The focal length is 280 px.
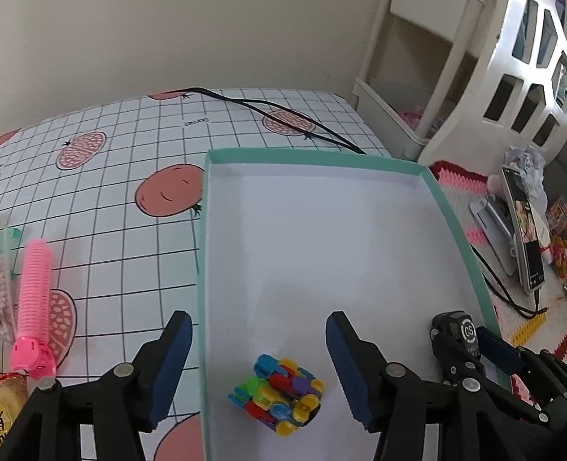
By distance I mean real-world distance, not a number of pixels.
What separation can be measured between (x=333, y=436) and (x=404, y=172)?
0.252 metres

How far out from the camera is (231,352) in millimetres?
157

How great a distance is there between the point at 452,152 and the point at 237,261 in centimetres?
27.7

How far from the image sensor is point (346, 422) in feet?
0.462

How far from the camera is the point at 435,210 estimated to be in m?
0.255

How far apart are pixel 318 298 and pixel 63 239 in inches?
8.41

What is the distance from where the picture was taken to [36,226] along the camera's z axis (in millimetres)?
179

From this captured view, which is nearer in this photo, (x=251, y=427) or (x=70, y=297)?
(x=251, y=427)

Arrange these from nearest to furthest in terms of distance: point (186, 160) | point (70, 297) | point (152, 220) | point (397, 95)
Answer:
point (70, 297) → point (152, 220) → point (186, 160) → point (397, 95)

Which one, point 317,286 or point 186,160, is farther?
point 186,160

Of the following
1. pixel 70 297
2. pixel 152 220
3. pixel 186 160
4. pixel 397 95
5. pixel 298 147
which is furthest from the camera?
pixel 397 95

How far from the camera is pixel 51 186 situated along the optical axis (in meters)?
0.209

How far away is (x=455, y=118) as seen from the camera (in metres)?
0.230

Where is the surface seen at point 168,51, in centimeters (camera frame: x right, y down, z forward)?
(-17.5, -29.3, 34.8)

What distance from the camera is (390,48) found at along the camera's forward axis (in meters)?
0.428

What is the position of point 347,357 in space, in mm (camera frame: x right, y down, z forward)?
(22, 42, 83)

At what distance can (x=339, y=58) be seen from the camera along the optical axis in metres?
0.436

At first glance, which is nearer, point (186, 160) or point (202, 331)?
point (202, 331)

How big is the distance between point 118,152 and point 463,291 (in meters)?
0.373

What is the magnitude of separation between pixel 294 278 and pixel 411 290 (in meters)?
0.100

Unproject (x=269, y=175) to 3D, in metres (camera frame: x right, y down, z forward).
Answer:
(-0.012, -0.051, 0.250)

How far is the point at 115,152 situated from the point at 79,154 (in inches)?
1.98

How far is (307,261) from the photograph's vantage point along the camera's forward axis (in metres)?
0.206
